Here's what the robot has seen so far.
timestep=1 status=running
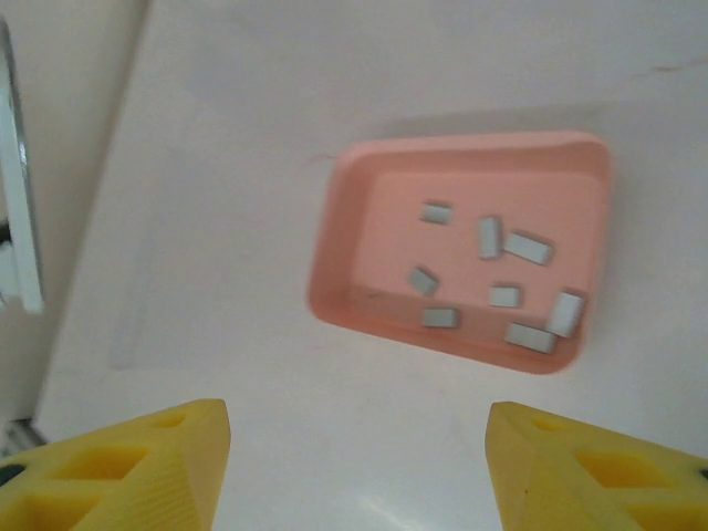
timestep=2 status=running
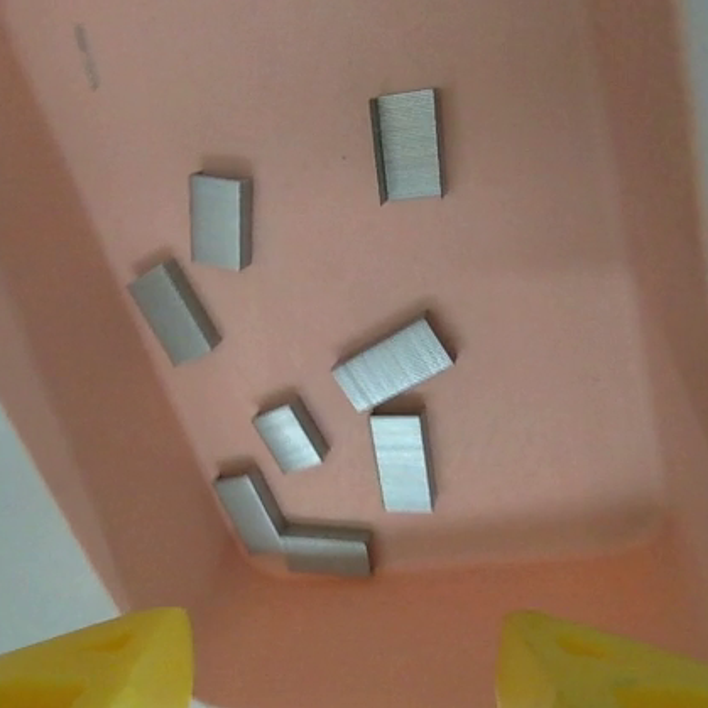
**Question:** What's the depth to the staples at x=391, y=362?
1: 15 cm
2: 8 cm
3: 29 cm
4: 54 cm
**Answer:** 1

